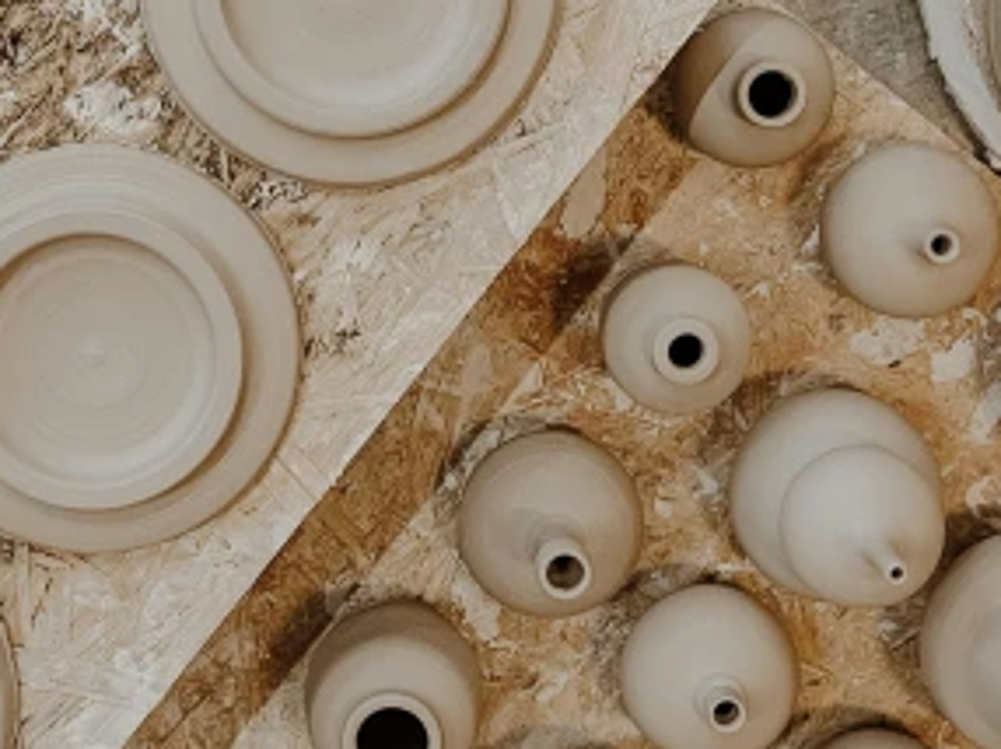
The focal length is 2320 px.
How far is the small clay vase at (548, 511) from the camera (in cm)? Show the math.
Edges: (548, 429), (548, 617)
Physical span ≈ 6.3 cm
Span in pixels = 617 − 429 = 188 px
Distance from the camera = focal length × physical span ÷ span in pixels = 2320 × 6.3 ÷ 188 = 77.7 cm
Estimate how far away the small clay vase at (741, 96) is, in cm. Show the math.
Edges: (668, 86), (835, 86)
Physical span ≈ 5.6 cm
Span in pixels = 835 − 668 = 167 px
Distance from the camera = focal length × physical span ÷ span in pixels = 2320 × 5.6 ÷ 167 = 77.8 cm
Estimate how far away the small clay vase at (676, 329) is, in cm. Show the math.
Edges: (676, 262), (676, 415)
Physical span ≈ 5.1 cm
Span in pixels = 415 − 262 = 153 px
Distance from the camera = focal length × physical span ÷ span in pixels = 2320 × 5.1 ÷ 153 = 77.3 cm
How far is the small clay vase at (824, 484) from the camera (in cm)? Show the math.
Edges: (837, 386), (837, 605)
Physical span ≈ 7.1 cm
Span in pixels = 605 − 386 = 219 px
Distance from the camera = focal length × physical span ÷ span in pixels = 2320 × 7.1 ÷ 219 = 75.2 cm
